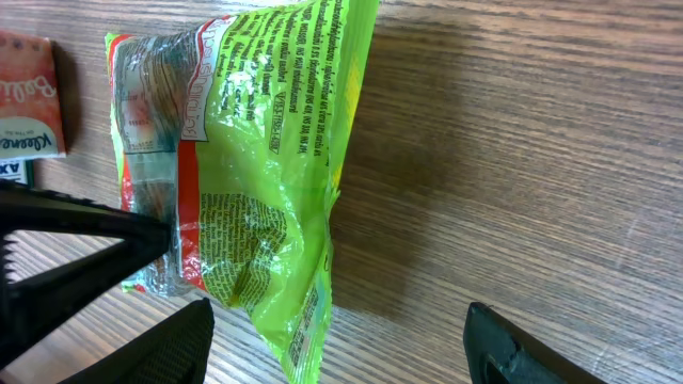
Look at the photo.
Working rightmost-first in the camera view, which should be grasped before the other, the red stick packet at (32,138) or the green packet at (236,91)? the green packet
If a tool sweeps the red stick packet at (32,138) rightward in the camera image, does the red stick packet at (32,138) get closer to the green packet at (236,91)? yes
